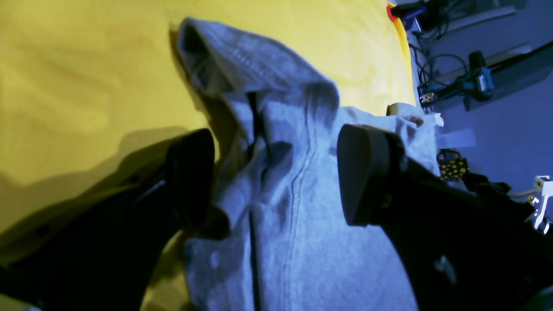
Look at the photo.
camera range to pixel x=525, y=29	1.23 m
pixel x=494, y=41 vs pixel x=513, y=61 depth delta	0.43 m
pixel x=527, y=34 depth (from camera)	1.22 m
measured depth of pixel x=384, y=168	0.07 m
